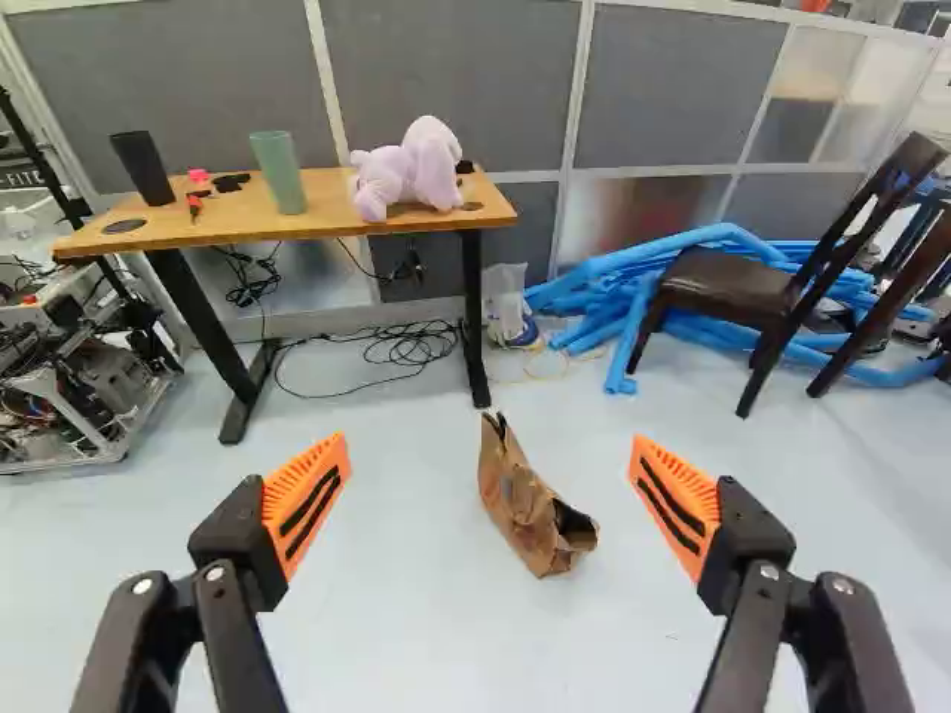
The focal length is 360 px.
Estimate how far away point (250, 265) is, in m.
1.418
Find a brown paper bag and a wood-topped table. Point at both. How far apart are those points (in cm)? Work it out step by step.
Brown paper bag: pixel (532, 505), depth ≈ 82.9 cm
Wood-topped table: pixel (320, 217), depth ≈ 87.7 cm
Offset across the image ≈ 86.6 cm
Depth offset = 87.7 - 82.9 = 4.8 cm
Total distance = sqrt(offset across the image^2 + depth offset^2) = sqrt(86.6^2 + 4.8^2) = 86.7 cm
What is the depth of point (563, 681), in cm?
76.1
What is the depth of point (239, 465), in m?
1.157
